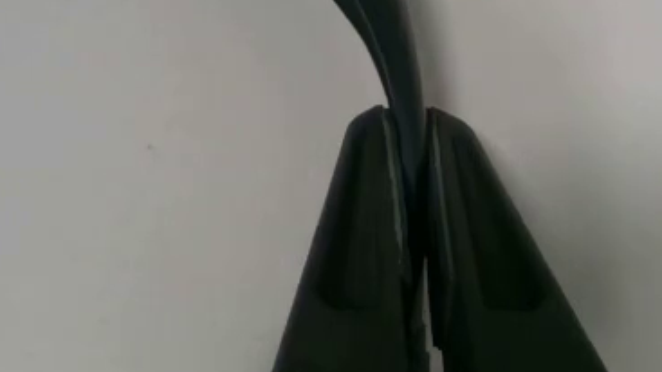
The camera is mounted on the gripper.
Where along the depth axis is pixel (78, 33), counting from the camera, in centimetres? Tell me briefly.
Looks like 12.4cm.
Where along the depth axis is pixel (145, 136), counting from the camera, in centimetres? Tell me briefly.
Looks like 12.3cm.
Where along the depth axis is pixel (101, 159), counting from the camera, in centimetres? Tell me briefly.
Looks like 12.3cm.
